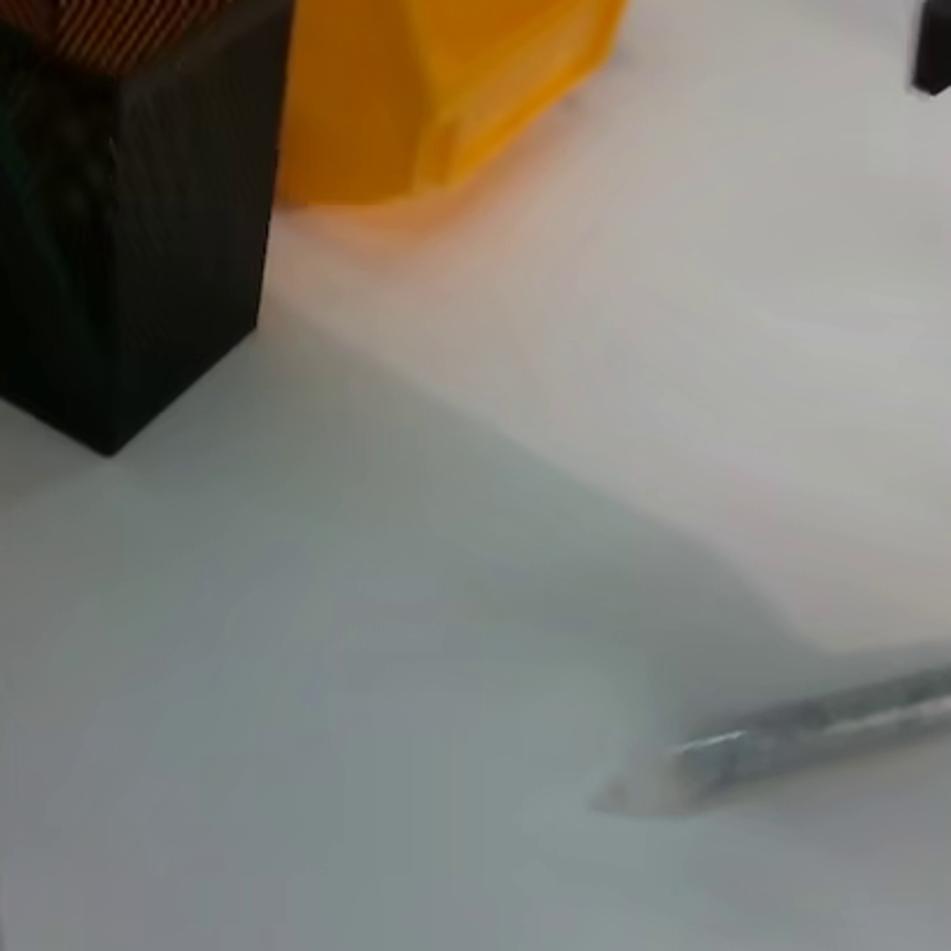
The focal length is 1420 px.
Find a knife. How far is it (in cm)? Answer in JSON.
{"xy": [858, 726], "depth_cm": 32.6}
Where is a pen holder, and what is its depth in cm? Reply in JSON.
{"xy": [89, 189], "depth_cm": 30.1}
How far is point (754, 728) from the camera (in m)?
0.326
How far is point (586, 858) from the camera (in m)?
0.301
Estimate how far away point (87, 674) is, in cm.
31.3
